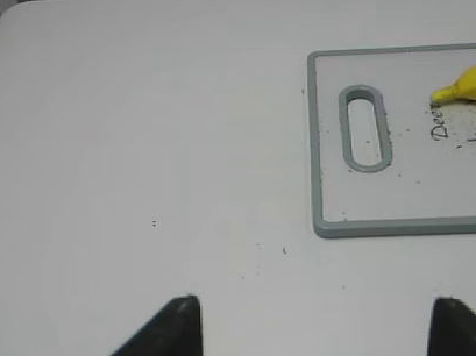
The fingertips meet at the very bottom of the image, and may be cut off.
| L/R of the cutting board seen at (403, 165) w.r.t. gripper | right |
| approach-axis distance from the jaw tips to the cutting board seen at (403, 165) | 33 cm |
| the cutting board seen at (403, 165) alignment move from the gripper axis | 7 cm to the right and 7 cm down |
